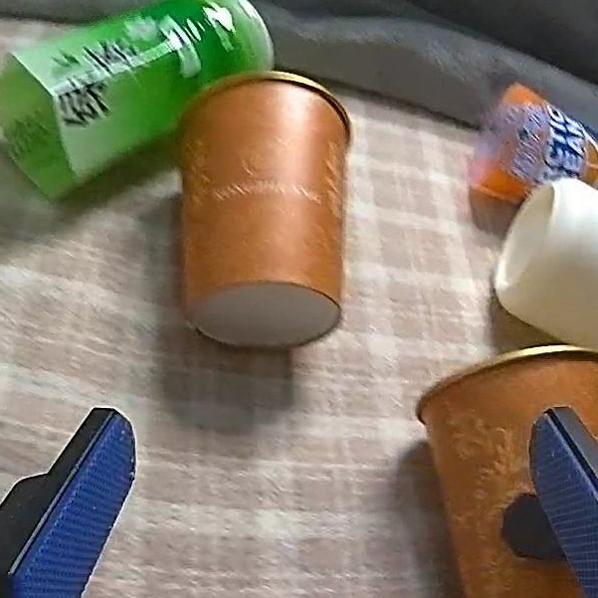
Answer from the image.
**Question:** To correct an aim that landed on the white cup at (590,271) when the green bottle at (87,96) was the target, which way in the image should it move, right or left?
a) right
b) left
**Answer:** b

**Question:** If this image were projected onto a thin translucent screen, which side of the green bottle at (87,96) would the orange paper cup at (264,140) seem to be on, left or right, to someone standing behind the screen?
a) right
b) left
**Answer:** b

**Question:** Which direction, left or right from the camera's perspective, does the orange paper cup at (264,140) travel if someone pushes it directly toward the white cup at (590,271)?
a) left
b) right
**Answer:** b

